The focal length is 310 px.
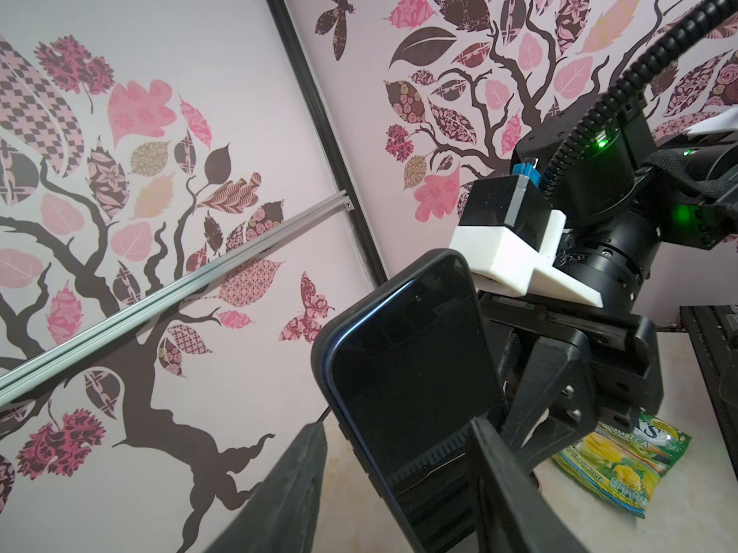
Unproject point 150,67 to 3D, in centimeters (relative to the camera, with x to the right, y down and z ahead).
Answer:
(-39.5, -35.8, 58.3)

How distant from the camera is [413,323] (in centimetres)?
12.0

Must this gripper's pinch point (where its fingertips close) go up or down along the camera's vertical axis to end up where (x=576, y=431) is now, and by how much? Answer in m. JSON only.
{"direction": "down", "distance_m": 0.035}

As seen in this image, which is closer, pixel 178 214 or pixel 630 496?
pixel 630 496

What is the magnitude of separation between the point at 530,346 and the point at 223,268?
619 millimetres

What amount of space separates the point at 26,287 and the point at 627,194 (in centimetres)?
69.7

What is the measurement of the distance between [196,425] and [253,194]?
45.7 centimetres

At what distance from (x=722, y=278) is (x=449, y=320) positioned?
0.765 metres

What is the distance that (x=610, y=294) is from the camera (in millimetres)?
179

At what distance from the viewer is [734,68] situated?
0.420 metres

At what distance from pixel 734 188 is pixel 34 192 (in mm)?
759

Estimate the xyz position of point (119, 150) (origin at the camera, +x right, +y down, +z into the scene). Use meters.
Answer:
(-0.416, -0.199, 0.547)

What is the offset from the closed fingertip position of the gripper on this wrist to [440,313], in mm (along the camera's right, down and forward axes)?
(23, -33, 30)

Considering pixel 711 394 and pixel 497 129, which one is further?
pixel 497 129

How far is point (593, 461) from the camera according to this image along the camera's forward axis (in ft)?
1.366

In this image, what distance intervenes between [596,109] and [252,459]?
79.3 cm

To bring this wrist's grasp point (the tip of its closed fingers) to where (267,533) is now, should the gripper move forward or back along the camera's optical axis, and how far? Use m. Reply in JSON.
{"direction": "back", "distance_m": 0.038}

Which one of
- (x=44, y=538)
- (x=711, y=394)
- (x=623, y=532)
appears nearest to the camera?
(x=623, y=532)

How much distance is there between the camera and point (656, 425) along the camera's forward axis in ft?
1.402

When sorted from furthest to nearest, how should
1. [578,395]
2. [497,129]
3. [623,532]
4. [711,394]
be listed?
[497,129] > [711,394] > [623,532] > [578,395]

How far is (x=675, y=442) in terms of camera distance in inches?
15.90

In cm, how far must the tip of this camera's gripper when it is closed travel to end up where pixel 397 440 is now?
3.3

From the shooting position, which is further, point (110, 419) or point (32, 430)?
point (110, 419)

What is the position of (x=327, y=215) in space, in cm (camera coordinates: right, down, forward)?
(-11.6, -16.9, 90.5)

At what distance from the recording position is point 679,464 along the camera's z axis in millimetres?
396

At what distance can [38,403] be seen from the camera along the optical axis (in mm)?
476

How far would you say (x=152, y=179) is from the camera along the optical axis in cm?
58.2
